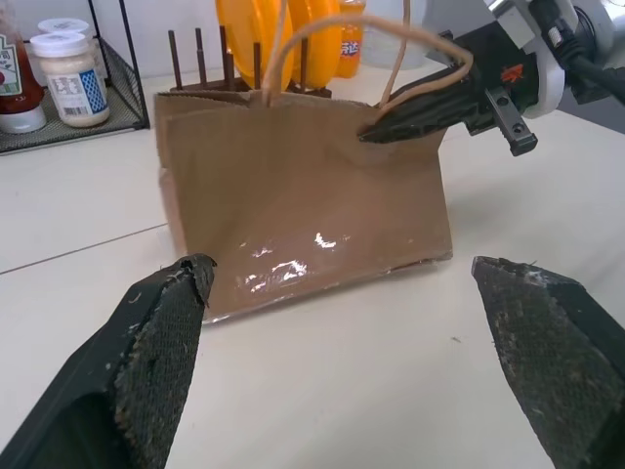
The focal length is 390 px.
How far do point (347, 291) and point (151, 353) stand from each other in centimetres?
23.0

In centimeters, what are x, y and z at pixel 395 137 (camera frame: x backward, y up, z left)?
(-26.4, 6.8, -5.5)

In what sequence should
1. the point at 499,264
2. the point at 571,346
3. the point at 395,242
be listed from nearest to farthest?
the point at 571,346 < the point at 499,264 < the point at 395,242

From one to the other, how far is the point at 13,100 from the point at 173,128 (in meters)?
0.379

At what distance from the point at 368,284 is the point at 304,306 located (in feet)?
0.174

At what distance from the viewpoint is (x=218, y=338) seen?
0.828 ft

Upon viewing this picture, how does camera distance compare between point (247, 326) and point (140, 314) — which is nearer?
point (140, 314)

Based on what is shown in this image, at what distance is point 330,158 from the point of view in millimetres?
261

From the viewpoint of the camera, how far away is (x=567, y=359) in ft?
0.219

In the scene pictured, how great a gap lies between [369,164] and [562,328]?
0.720 feet

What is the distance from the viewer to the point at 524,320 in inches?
3.12

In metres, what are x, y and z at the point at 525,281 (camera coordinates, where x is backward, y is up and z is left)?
(-0.079, -0.009, -0.043)

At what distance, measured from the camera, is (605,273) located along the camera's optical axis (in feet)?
1.051

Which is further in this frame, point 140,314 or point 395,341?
point 395,341

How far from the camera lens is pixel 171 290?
0.250 feet

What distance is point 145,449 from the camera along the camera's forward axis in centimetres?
6.3

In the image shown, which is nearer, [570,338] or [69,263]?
[570,338]

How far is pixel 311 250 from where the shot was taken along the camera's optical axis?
0.273 metres

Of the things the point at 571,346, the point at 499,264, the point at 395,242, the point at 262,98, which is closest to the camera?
the point at 571,346

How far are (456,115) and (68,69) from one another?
44.1cm

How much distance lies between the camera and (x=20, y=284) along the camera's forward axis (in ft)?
0.944

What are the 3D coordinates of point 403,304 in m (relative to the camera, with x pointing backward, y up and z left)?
(-0.284, -0.050, -0.065)

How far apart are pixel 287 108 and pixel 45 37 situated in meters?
0.391
